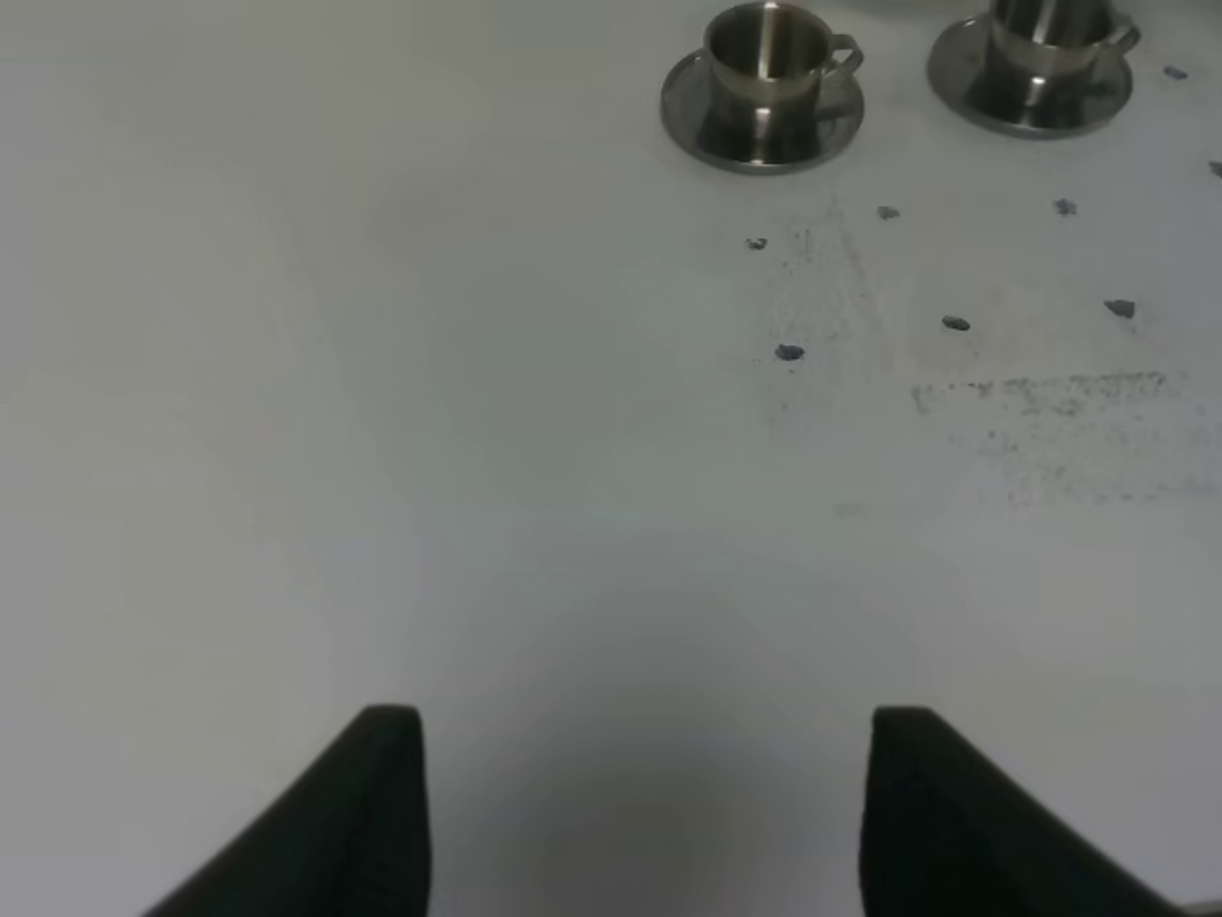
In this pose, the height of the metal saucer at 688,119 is 2 centimeters.
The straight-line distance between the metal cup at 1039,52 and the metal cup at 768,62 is 12 centimeters.
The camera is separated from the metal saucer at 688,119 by 54 centimeters.
